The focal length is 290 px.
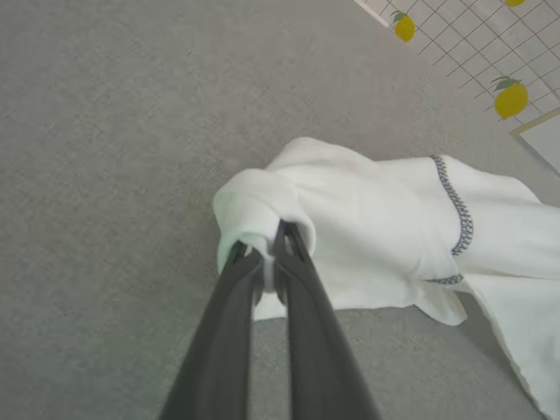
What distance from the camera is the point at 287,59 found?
0.232 m

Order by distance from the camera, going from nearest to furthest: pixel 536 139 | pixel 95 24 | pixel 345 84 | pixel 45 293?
pixel 45 293 → pixel 95 24 → pixel 345 84 → pixel 536 139

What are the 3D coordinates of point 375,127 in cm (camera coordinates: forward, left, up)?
(24.5, -7.9, 7.0)

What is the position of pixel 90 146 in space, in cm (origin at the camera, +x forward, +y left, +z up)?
(15.2, 10.7, 3.6)

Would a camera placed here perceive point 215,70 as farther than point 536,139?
No

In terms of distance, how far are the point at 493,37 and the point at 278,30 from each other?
68.5 centimetres

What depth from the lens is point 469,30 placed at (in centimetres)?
66.7

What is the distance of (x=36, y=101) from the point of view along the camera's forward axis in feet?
0.484

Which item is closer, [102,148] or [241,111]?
[102,148]

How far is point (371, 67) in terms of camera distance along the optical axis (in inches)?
10.87

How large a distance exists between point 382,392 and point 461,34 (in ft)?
2.675

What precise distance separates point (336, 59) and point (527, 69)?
0.698 metres

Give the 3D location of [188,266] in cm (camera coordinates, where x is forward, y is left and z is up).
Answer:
(15.5, 5.0, -3.1)

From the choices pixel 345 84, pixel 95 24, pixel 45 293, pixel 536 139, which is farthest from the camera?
pixel 536 139

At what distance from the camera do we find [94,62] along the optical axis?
16.8 centimetres

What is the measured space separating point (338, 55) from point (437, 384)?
0.268 metres

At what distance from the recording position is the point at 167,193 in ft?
0.530

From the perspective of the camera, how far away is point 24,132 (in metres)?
0.141

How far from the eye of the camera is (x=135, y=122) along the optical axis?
0.545 feet

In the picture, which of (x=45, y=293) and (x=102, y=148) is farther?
(x=102, y=148)

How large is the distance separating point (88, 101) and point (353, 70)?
0.709ft

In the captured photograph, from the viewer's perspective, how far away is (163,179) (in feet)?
0.534

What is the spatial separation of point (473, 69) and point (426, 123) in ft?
2.054
